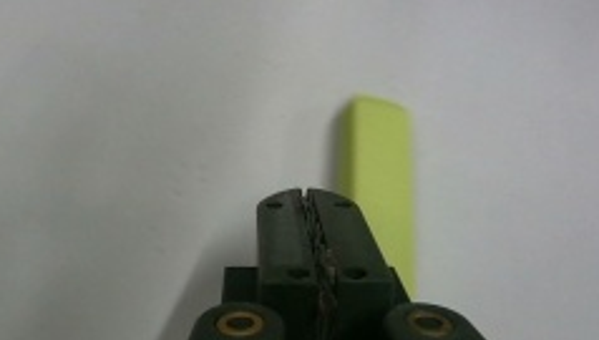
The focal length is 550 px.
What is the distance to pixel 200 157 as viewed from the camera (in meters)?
0.126

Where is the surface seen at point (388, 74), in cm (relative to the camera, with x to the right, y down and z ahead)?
(2.3, -2.4, 14.6)

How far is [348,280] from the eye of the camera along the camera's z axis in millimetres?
76

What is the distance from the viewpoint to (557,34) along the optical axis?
0.161m

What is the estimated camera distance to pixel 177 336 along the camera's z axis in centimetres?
10.6

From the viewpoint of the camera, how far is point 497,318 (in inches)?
4.67

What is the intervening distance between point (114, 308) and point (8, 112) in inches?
2.16

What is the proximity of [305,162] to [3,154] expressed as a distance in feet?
0.227

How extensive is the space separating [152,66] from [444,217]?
7.9cm

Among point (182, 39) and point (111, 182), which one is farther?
point (182, 39)

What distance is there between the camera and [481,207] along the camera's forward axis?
13.1 cm

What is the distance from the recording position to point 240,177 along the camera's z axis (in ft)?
0.411

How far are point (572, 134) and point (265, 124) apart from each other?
7.8cm

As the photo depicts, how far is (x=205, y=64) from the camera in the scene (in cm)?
13.9

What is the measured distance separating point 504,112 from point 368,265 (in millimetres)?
83

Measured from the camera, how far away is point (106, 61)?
0.135m

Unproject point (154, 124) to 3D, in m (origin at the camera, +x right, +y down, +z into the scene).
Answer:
(-0.034, -0.011, 0.129)

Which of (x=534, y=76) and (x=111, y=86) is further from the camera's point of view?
(x=534, y=76)

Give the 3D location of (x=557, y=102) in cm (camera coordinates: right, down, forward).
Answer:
(6.6, -1.7, 14.9)

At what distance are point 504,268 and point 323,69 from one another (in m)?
0.065

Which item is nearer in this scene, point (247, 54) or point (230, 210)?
point (230, 210)
